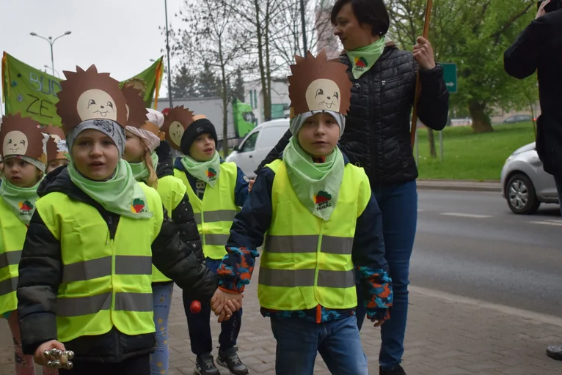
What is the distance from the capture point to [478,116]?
179ft

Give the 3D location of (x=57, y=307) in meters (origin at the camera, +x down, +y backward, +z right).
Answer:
(0.47, -3.25, -0.88)

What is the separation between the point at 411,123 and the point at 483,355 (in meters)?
1.78

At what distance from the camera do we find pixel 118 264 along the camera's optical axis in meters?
3.28

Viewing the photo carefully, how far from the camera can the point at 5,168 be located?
4.71m

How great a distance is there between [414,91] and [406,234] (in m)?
0.78

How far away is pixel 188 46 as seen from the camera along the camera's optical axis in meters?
35.9

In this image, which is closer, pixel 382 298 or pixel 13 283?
pixel 382 298

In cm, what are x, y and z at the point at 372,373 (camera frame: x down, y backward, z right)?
(115, -516, 56)

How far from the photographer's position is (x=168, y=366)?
5.29m

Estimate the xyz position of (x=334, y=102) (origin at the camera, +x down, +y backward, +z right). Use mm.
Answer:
(-383, -3812, 244)

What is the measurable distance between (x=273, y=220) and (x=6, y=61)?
645 cm

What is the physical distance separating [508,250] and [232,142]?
39.2 meters

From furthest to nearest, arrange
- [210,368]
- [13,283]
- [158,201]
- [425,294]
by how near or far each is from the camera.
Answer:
1. [425,294]
2. [210,368]
3. [13,283]
4. [158,201]

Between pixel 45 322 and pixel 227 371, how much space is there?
266 centimetres

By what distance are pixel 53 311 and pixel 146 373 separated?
1.48 ft

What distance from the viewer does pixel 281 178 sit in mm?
3753

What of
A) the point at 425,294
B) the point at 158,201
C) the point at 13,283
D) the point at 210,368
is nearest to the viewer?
the point at 158,201

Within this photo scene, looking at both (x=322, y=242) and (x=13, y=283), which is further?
(x=13, y=283)

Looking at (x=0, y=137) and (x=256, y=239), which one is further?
(x=0, y=137)

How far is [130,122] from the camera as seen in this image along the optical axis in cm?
369

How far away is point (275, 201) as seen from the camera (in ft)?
12.2

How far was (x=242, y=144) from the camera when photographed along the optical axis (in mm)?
23024
